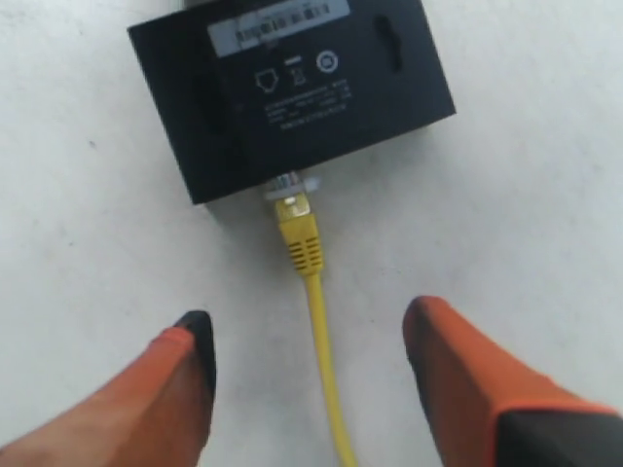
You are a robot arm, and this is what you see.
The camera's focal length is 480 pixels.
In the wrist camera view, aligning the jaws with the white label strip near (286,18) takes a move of 8 millimeters to the left and 78 millimeters up.
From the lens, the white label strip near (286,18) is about 141 millimeters away.
